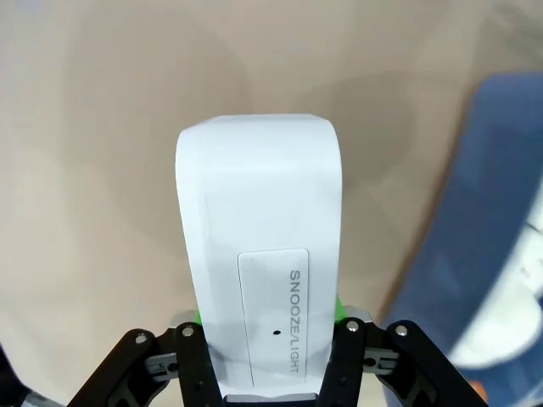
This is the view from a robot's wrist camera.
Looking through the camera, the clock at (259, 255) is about 9.1 cm away.
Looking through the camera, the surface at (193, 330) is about 10.6 cm away.
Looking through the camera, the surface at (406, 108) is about 18.2 cm away.
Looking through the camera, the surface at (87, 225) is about 20.5 cm away.
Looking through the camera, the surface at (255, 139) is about 8.5 cm away.
